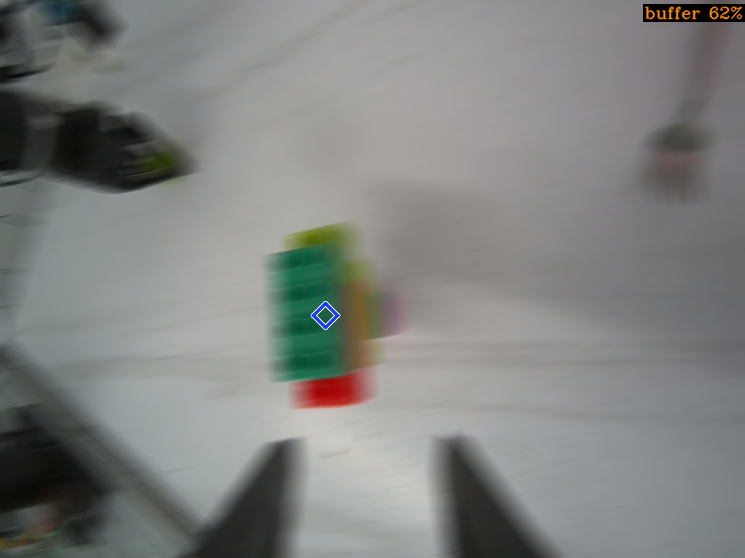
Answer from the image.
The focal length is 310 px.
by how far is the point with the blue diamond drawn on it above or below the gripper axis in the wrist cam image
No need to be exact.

Up 2 millimeters

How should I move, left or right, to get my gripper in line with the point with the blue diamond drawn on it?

Left

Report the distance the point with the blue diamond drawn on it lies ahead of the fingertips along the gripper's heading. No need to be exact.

Approximately 71 millimeters

